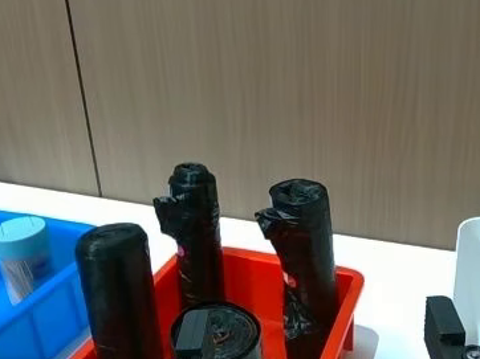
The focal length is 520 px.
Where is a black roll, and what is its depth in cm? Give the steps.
Pixel: (113, 253)
Edges: (91, 335), (158, 325)
Size in pixels = √((158 − 91)² + (335 − 325)²) = 68 px
Real size ≈ 4.3 cm
Depth = focal length × real size / size in pixels = 520 × 4.3 / 68 = 32.9 cm
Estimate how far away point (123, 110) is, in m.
0.706
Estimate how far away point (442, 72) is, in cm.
56.2
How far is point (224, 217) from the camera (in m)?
0.715
